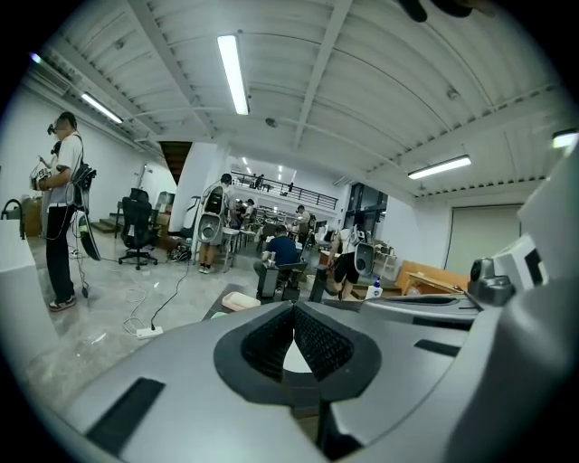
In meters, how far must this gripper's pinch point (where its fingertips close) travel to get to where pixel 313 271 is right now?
3.215

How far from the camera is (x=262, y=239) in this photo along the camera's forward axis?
3.421 m

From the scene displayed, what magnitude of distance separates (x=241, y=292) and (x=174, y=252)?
2.533 metres

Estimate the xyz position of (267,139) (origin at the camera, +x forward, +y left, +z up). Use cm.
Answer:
(252.6, 53.5, 202.6)

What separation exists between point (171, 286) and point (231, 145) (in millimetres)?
2957

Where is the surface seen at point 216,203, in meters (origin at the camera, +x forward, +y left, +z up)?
(1.977, 1.205, 0.510)

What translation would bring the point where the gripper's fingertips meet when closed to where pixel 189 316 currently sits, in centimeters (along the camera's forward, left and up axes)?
(93.1, 102.7, -75.9)

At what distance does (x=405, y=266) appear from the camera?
3129mm

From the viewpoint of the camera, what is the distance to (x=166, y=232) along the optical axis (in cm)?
252.2

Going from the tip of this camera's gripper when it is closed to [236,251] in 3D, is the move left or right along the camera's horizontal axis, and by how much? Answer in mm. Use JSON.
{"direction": "left", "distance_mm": 1275}

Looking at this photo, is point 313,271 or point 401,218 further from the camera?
point 401,218

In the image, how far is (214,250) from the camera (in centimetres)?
213.1

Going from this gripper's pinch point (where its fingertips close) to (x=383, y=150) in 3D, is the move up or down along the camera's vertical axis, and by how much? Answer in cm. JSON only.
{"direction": "up", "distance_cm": 161.0}

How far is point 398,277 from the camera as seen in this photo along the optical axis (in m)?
3.248

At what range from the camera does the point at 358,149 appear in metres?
2.272

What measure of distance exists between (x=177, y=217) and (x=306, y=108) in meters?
3.423

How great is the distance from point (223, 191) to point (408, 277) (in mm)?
4358

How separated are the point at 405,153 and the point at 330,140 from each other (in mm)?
1406

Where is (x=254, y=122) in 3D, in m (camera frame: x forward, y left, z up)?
(2.084, 0.710, 2.113)

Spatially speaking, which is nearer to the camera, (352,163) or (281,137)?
(281,137)

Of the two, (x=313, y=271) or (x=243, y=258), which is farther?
(x=313, y=271)

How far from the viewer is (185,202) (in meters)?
2.747

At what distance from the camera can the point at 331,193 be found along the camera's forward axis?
536.5 cm

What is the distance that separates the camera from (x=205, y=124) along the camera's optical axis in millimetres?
2007

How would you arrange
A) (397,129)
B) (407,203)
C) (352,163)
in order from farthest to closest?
(407,203), (352,163), (397,129)

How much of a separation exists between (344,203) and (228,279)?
16.403 feet

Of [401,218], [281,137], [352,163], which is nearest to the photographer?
[281,137]
